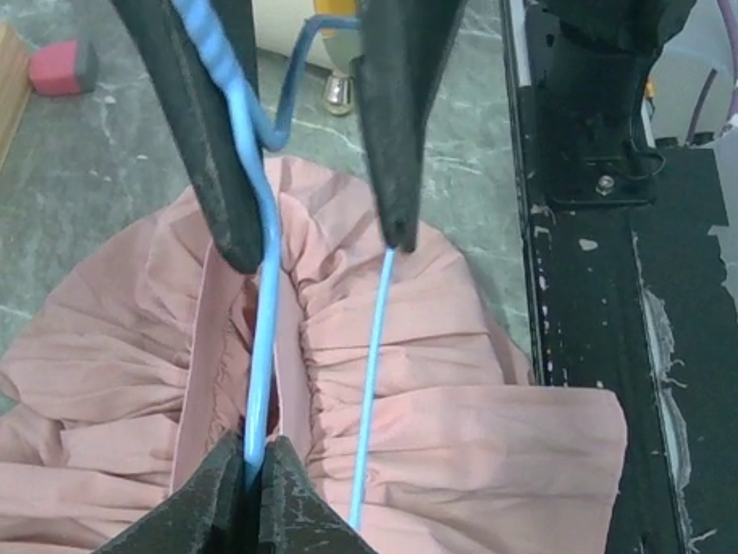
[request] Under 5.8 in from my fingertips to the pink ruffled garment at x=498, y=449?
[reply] no
